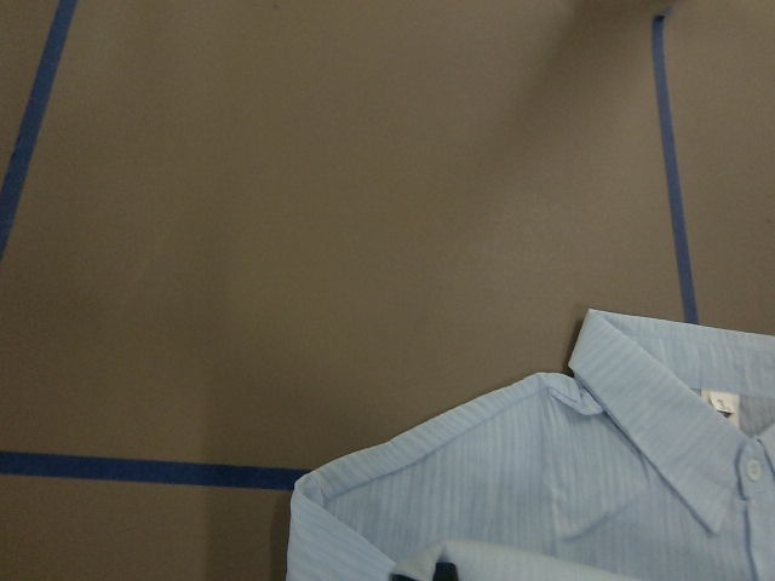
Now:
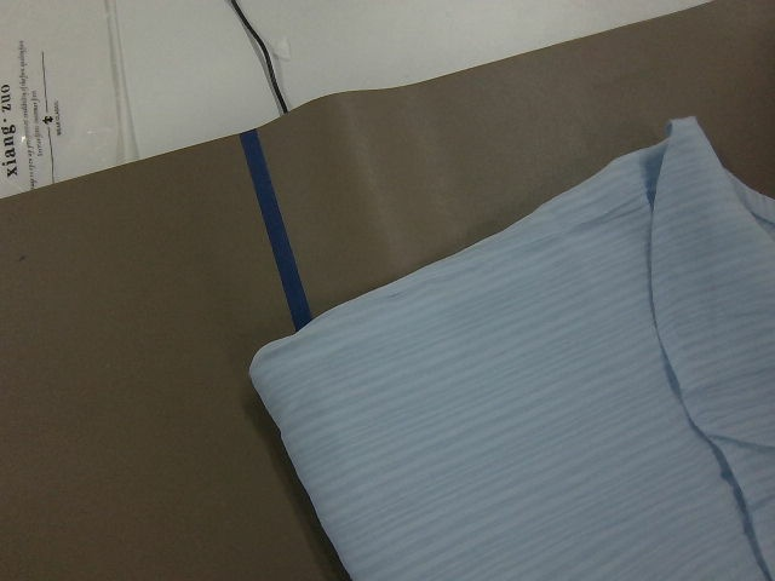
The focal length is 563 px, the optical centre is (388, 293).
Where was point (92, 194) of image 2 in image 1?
out of view
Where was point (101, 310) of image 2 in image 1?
out of view
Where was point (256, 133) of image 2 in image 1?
out of view
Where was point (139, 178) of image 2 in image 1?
out of view
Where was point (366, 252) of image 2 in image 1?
out of view
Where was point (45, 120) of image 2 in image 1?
out of view
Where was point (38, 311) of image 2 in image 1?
out of view
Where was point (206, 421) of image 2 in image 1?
out of view
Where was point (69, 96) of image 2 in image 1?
out of view
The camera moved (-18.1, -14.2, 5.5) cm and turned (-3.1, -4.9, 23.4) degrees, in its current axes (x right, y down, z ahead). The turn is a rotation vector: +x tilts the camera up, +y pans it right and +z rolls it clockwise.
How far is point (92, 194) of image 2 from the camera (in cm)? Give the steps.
Match in image 1: out of view, so can't triangulate
Estimated depth ~ 31.4 cm
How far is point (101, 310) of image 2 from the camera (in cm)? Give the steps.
Match in image 1: out of view, so can't triangulate
Estimated depth ~ 29.5 cm
